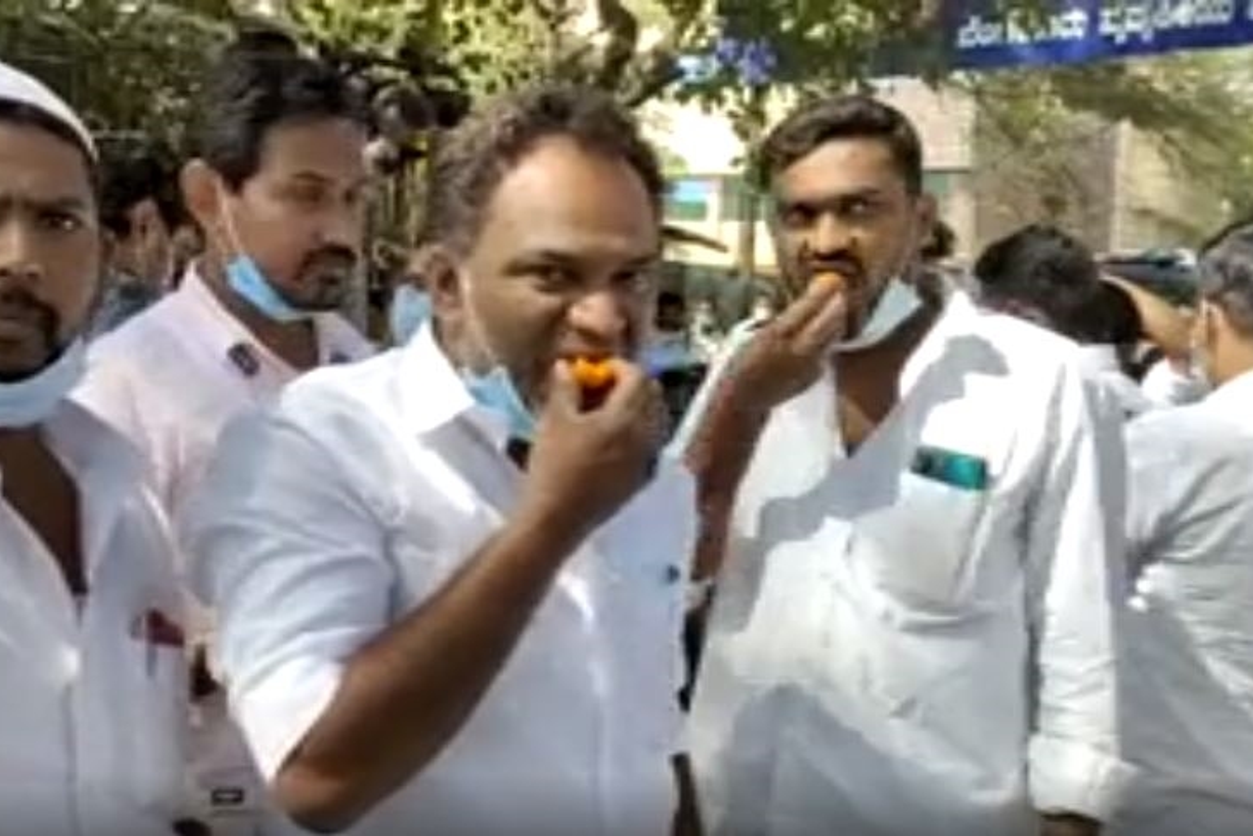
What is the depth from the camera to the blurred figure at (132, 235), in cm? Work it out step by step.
Opposite edges: (135, 137), (132, 316)
Actual size parallel to the image plane ≈ 38.1 cm
Apparent size = √((135 - 132)² + (316 - 137)²) = 179 px
Focal length ≈ 2420 px
Distance = focal length · actual size / apparent size = 2420 · 38.1 / 179 = 515.1 cm
